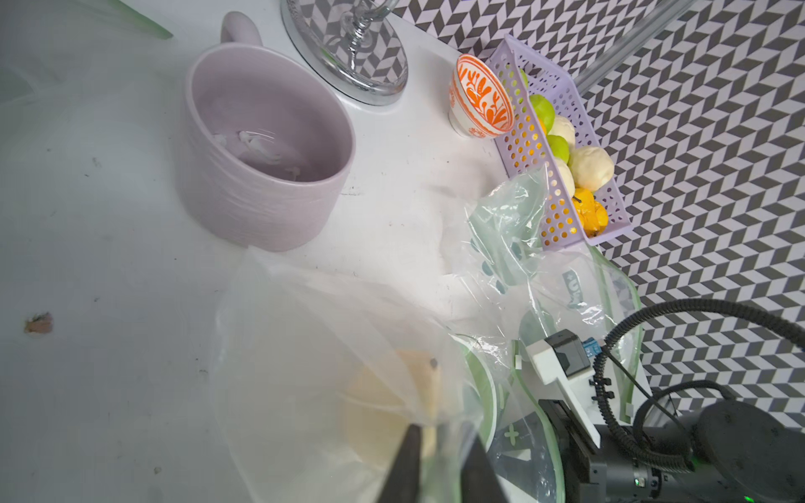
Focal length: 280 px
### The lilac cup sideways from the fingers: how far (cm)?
Relative to the jaws, the side-to-side position of the lilac cup is 12.5 centimetres left.

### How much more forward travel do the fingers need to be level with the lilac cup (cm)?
The forward distance from the fingertips along the approach axis to the lilac cup is 18.0 centimetres.

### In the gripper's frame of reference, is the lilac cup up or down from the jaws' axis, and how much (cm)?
In the wrist camera image, the vertical offset of the lilac cup from the gripper's pointing line is 7.3 centimetres up.

